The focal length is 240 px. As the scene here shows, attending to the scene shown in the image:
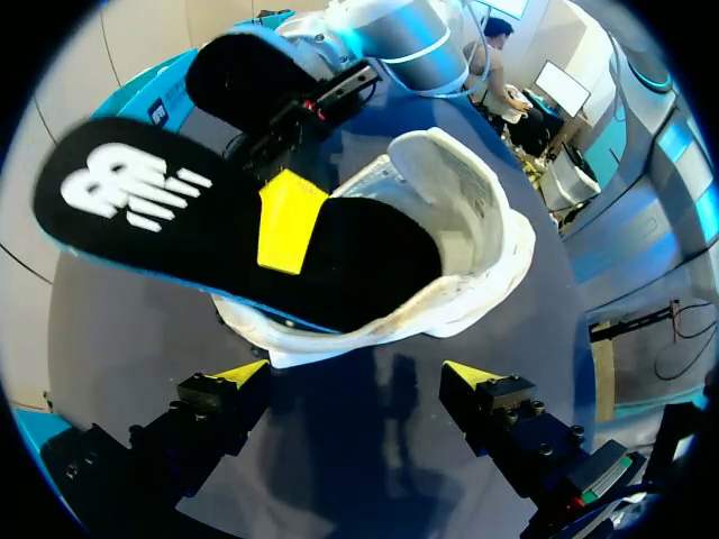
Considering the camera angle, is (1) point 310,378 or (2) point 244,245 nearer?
(2) point 244,245

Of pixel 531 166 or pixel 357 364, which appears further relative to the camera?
pixel 531 166

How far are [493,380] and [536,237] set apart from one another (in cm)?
30.6

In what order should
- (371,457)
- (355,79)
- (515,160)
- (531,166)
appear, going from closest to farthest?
(355,79) → (371,457) → (515,160) → (531,166)

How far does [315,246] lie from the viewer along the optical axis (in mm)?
107

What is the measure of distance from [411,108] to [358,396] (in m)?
0.462

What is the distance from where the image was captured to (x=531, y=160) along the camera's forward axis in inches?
63.73

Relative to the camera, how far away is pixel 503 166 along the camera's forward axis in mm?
322

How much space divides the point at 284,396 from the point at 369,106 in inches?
17.53

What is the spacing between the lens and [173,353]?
17.6 cm

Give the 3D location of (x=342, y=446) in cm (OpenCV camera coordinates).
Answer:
(-1.3, 14.8, 16.6)

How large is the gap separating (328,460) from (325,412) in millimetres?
48

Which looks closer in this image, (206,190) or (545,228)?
(206,190)

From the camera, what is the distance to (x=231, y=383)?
0.067 m

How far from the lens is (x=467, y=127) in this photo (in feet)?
1.169

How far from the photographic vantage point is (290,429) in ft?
0.549

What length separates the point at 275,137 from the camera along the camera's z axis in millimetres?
119

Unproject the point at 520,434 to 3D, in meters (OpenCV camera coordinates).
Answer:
(0.045, 0.043, 0.042)

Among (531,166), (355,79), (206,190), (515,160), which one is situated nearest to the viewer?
(206,190)

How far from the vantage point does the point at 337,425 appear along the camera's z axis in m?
0.173

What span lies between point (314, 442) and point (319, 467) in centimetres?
2.6

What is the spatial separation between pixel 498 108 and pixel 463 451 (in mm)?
2083

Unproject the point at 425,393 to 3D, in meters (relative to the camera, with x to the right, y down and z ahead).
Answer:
(0.061, 0.107, 0.189)
